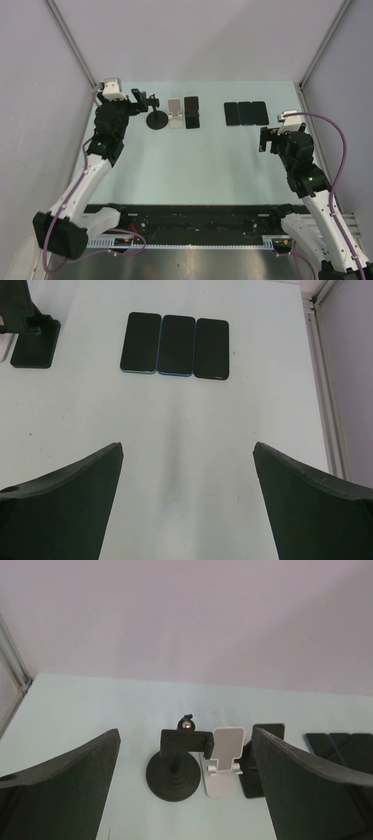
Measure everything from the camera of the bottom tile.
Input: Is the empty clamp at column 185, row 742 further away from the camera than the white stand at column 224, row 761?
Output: No.
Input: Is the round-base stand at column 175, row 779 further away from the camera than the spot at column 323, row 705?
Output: No.
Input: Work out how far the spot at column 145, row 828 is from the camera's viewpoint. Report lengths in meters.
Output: 0.394 m.
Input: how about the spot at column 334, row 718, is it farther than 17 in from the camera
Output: Yes.
